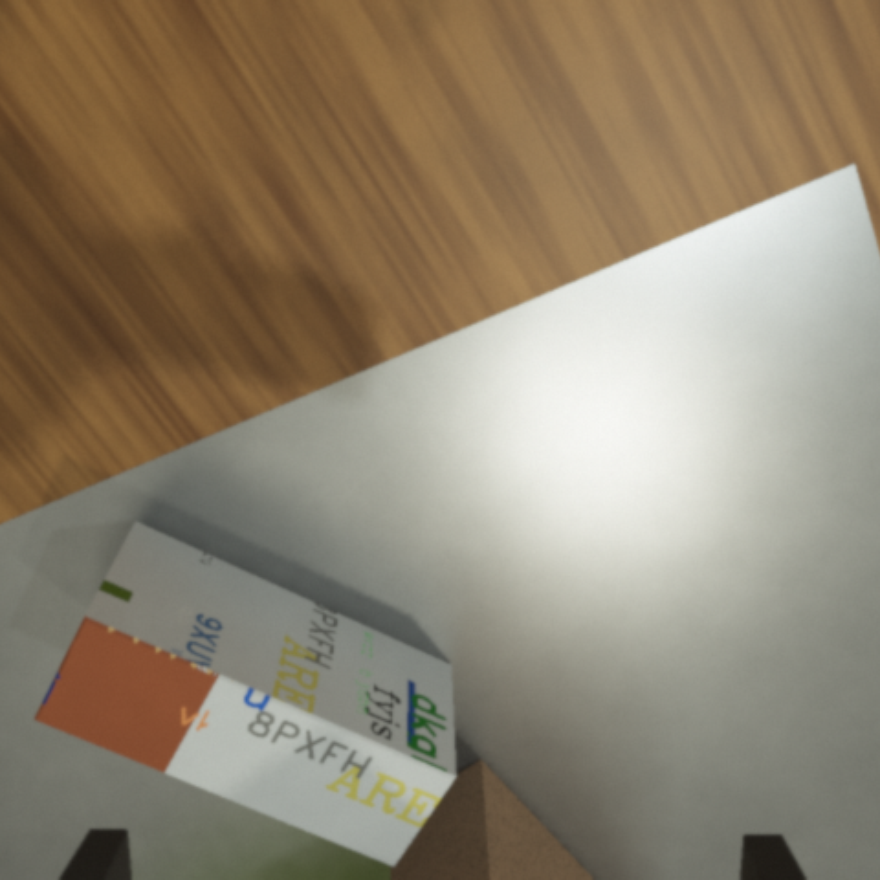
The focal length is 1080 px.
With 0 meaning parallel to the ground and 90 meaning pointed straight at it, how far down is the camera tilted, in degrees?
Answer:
~67°
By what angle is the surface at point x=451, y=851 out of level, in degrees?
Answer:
~90°
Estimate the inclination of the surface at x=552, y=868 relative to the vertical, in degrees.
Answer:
~0°
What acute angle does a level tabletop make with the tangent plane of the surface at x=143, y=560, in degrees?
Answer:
~90°
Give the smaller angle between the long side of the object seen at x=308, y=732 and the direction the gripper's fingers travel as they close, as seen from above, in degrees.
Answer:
~29°
